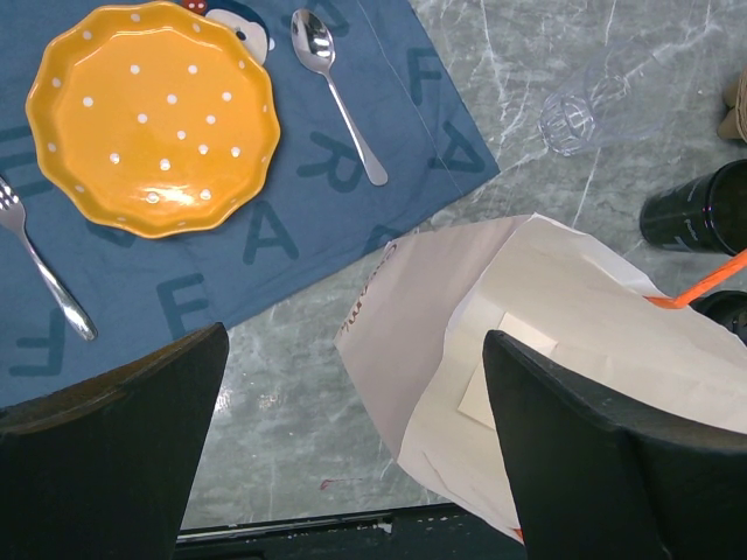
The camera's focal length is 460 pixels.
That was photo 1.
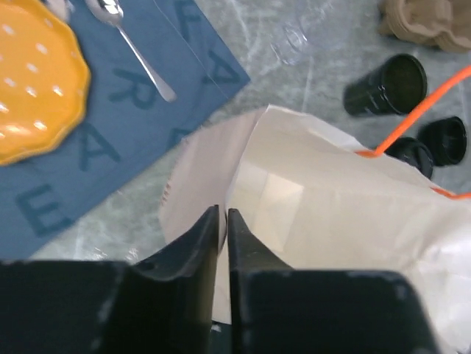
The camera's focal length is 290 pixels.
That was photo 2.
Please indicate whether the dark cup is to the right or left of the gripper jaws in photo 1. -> right
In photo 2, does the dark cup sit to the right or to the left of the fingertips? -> right
